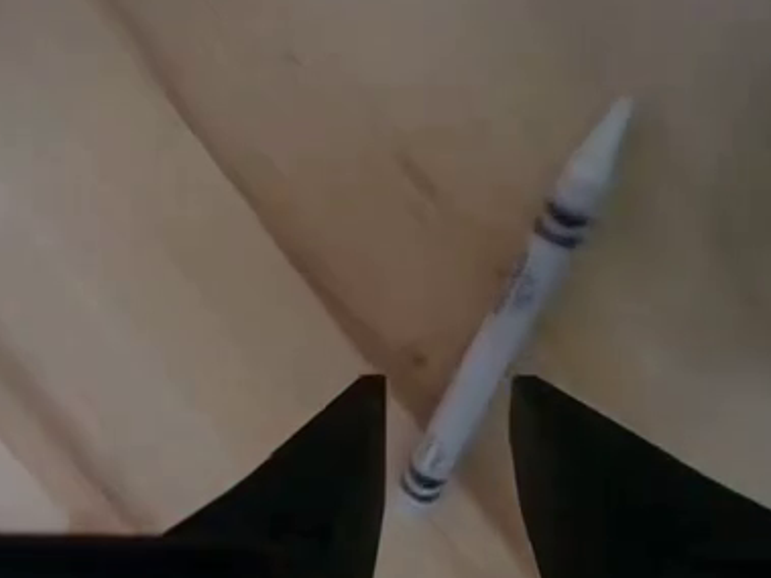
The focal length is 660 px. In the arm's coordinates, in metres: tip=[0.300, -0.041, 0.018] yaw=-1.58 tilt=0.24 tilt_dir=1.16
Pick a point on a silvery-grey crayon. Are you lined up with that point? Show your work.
Silvery-grey crayon: pixel (513, 310)
Spot straight below the gripper: (471, 365)
Gap right in the image ~ 0.008 m
Gap up in the image ~ 0.012 m
Image right, in the arm's axes = (cos(yaw), sin(yaw)) = (cos(-1.58), sin(-1.58)) = (-0.009, -1.000)
Image up, in the arm's axes = (-sin(yaw), cos(yaw)) = (1.000, -0.009)
Move = gap right * image right + gap up * image up = 0.008 * (-0.009, -1.000) + 0.012 * (1.000, -0.009) = (0.012, -0.008) m
New position = tip + move = (0.300, -0.041) + (0.012, -0.008) = (0.312, -0.049) m
Distance to move = sqrt(0.012**2 + (-0.008)**2) = 0.014 m
Lined up (within 0.02 m)? 0.014 < 0.02, so yes
